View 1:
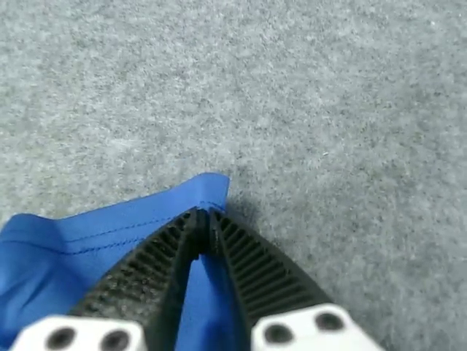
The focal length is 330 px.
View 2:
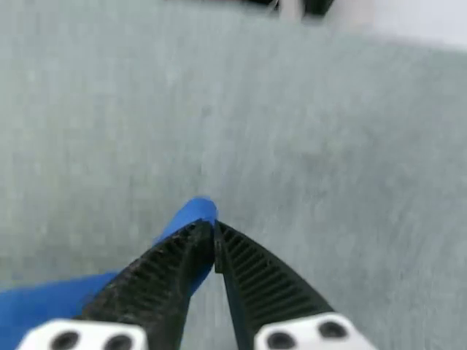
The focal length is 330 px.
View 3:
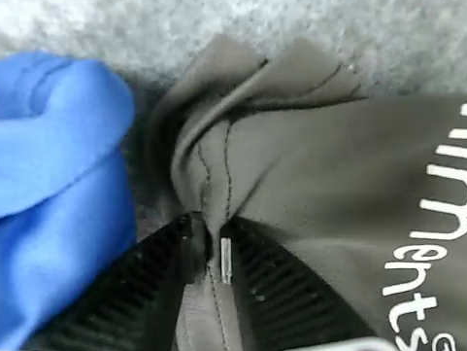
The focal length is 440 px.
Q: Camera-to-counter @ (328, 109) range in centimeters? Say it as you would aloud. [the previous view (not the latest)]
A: thirty-four centimetres
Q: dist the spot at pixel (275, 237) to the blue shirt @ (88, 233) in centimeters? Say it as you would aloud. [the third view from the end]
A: eight centimetres
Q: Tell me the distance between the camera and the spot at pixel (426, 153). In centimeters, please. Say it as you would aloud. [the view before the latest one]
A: thirty-four centimetres
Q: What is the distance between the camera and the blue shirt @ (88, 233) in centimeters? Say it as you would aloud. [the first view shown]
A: fourteen centimetres
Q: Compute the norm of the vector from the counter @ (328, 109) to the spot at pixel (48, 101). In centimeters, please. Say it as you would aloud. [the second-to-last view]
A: twenty-seven centimetres
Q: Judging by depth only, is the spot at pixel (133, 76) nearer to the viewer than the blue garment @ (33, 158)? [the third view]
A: no
